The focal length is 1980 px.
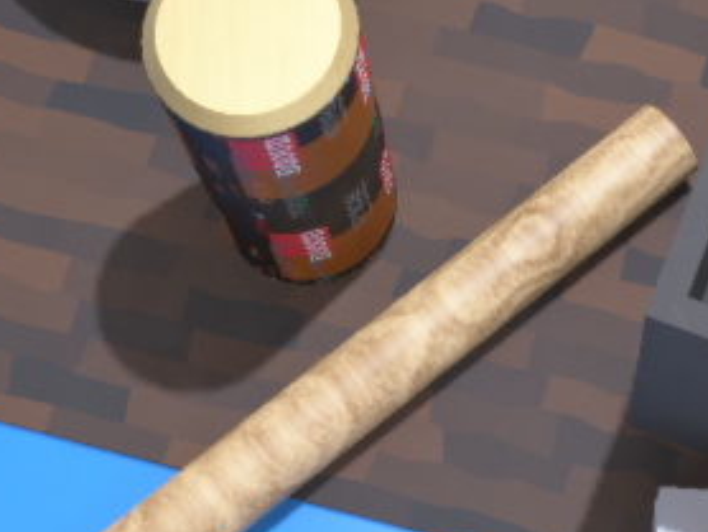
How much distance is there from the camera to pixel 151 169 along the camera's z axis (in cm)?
61.2

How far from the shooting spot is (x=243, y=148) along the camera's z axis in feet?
1.576

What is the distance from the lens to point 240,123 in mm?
471

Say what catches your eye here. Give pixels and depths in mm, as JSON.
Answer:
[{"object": "can", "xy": [276, 105], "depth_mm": 469}]

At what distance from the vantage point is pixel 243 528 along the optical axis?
1.841 ft

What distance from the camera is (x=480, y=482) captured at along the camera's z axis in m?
0.574
